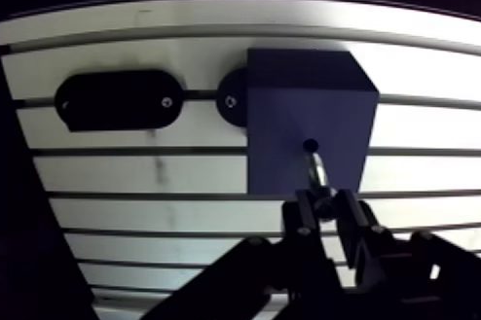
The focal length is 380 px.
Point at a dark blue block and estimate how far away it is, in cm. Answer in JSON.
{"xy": [314, 93], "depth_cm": 20.1}
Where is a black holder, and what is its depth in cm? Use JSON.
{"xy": [129, 100], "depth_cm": 26.0}
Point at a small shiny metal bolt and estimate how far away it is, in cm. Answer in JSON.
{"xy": [232, 101], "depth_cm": 26.6}
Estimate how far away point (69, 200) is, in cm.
33.2
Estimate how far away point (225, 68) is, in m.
0.263
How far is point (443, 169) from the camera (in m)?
0.324
